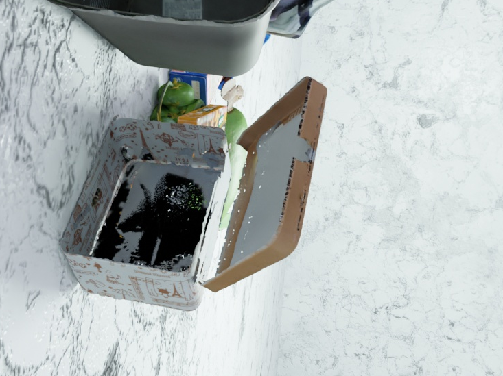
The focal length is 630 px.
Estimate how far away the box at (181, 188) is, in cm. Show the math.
Edge pixels: (70, 213), (305, 213)
Real size ≈ 22.2 cm
Size in pixels = 305 − 70 = 235 px
Distance from the camera = focal length × real size ÷ size in pixels = 630 × 22.2 ÷ 235 = 59.5 cm
